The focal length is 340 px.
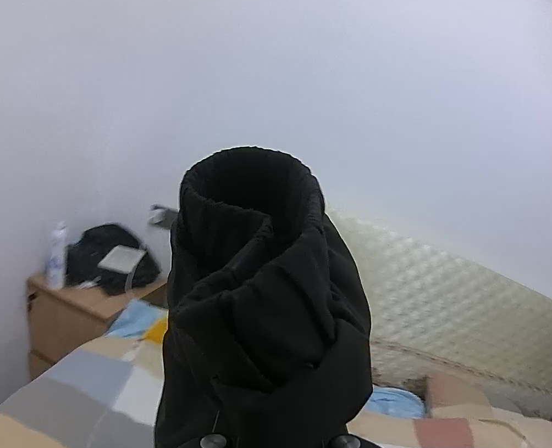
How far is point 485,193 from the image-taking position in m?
1.071

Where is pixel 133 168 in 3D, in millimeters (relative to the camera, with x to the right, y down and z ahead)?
(-586, -249, 1318)

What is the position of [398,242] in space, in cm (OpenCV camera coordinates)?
(40.9, 5.4, 108.0)

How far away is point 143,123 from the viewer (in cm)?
129.5

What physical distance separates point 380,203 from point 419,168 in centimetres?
19.4

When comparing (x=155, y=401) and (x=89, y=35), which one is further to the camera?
(x=89, y=35)

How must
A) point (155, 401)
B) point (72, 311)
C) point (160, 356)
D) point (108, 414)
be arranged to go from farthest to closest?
point (72, 311) > point (160, 356) > point (155, 401) > point (108, 414)

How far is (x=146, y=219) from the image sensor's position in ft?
4.352

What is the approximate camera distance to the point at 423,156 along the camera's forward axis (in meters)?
1.107

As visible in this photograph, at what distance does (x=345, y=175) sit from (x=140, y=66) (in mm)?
983

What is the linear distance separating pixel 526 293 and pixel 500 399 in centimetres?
42.5

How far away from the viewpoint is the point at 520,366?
3.180ft

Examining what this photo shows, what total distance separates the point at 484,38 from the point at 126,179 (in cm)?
158.7

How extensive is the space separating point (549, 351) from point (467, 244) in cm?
58.2

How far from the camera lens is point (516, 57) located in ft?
3.307

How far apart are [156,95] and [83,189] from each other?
476 mm

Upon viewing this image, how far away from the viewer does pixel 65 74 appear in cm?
90.5

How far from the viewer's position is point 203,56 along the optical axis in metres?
1.228

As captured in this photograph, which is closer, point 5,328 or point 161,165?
point 5,328

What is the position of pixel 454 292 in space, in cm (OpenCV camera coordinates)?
(61.9, 21.7, 104.0)

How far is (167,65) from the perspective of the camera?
1256 millimetres

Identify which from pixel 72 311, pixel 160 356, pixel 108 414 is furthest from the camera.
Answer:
pixel 72 311
